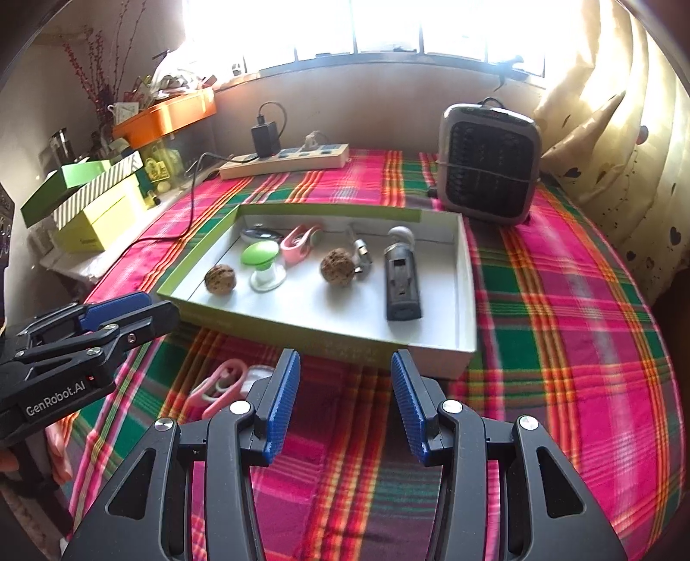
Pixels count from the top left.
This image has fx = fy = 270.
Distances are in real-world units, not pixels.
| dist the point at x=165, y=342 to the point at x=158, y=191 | 20.3 in |
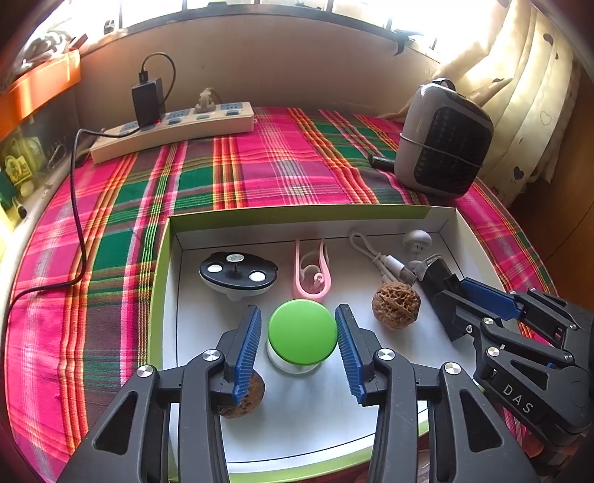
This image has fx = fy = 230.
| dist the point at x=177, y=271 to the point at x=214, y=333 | 1.9 in |
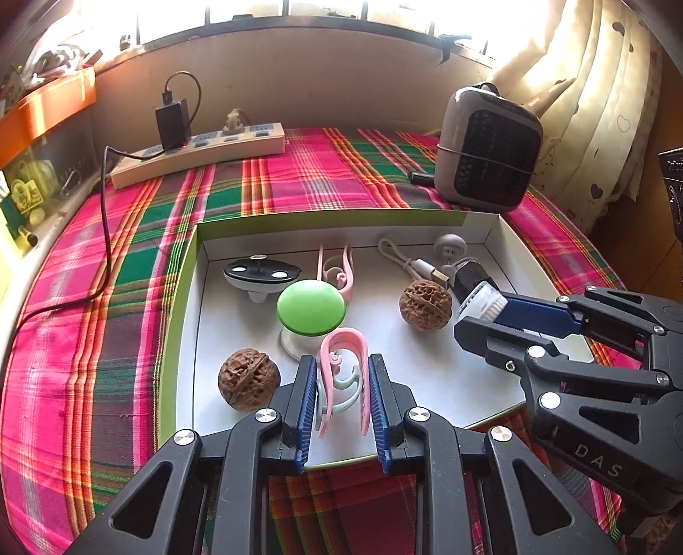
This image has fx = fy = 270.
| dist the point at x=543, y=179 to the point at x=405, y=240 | 25.4 in |
